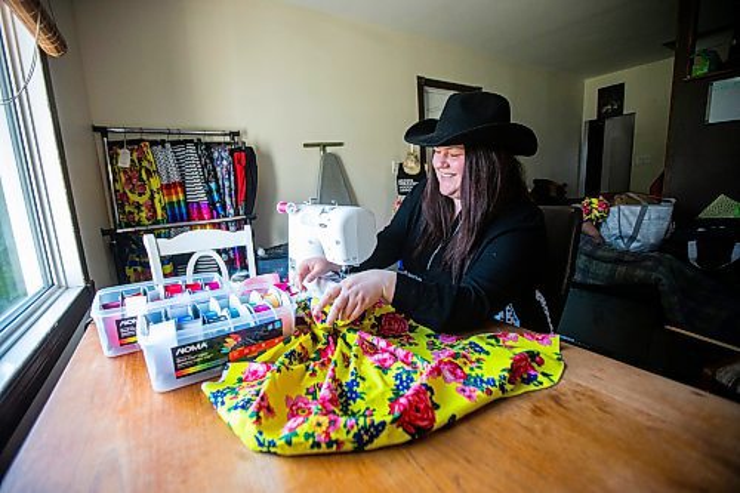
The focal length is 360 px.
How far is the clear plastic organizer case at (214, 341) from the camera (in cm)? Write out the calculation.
Endpoints: (140, 348), (294, 303)
Real span ≈ 30.0 cm
Span in pixels = √((294 − 140)² + (348 − 303)²) = 160 px
Distance = focal length × real span / span in pixels = 360 × 30.0 / 160 = 67.5 cm
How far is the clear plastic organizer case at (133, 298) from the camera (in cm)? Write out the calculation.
Endpoints: (91, 316), (223, 283)
Real span ≈ 30.5 cm
Span in pixels = √((223 − 91)² + (316 − 283)²) = 136 px
Distance = focal length × real span / span in pixels = 360 × 30.5 / 136 = 80.7 cm
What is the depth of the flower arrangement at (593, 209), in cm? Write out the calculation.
Endpoints: (580, 206), (610, 206)
Real span ≈ 18.8 cm
Span in pixels = 610 − 580 = 30 px
Distance = focal length × real span / span in pixels = 360 × 18.8 / 30 = 225.6 cm
